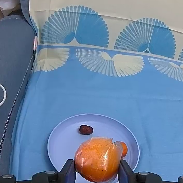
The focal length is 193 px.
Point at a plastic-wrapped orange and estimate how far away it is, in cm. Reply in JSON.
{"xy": [97, 162], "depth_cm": 13.2}
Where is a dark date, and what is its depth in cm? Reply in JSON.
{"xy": [85, 129], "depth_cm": 45.2}
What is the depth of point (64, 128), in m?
0.452
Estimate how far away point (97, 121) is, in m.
0.483
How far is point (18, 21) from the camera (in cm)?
61.8
